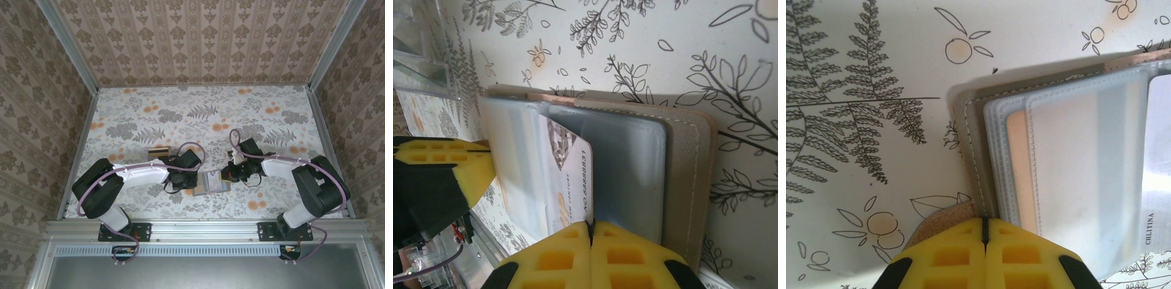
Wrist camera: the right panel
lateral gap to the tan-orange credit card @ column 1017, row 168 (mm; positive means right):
12
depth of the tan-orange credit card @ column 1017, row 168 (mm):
85
